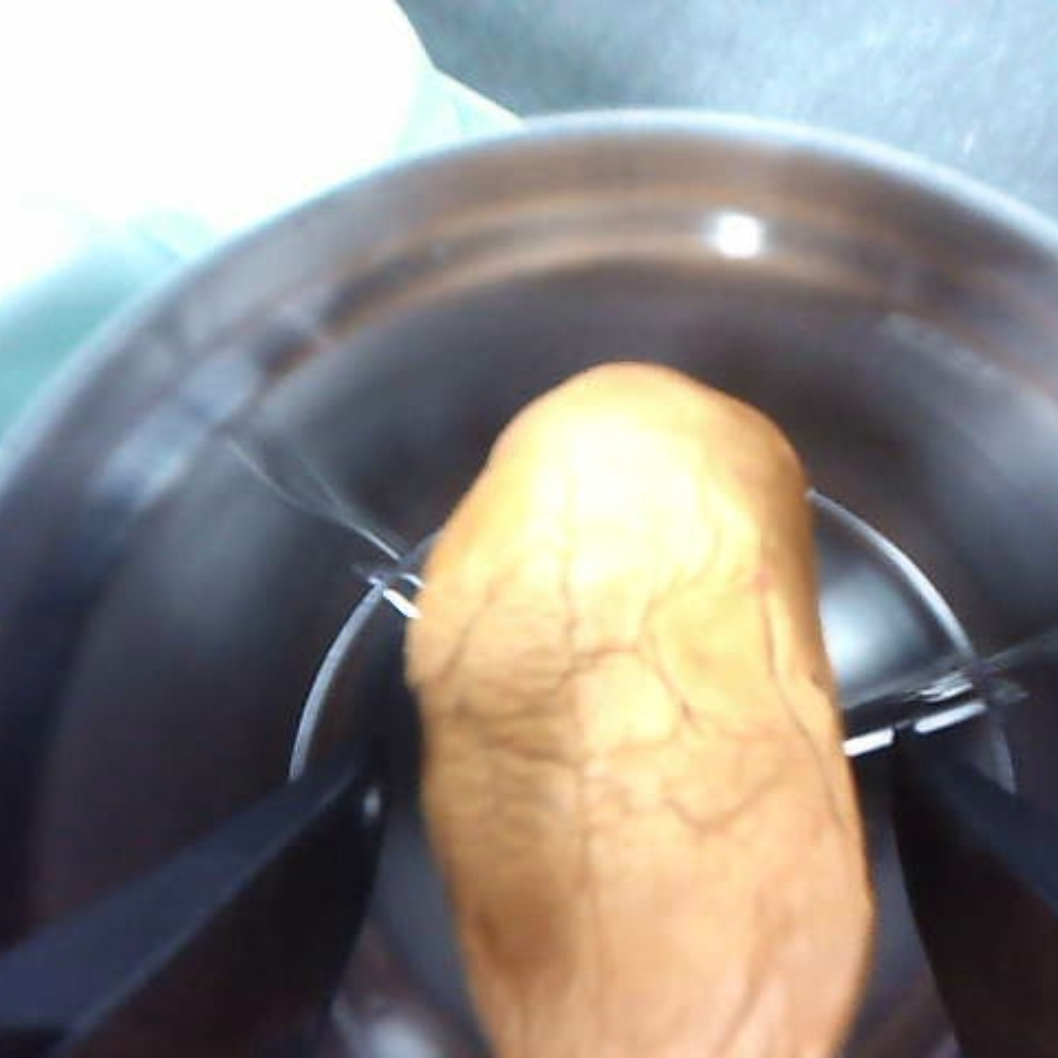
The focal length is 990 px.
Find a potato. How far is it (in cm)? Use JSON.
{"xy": [642, 810], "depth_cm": 9.8}
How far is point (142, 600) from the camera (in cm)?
12.1
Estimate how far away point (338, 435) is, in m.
0.129
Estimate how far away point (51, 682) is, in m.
0.113
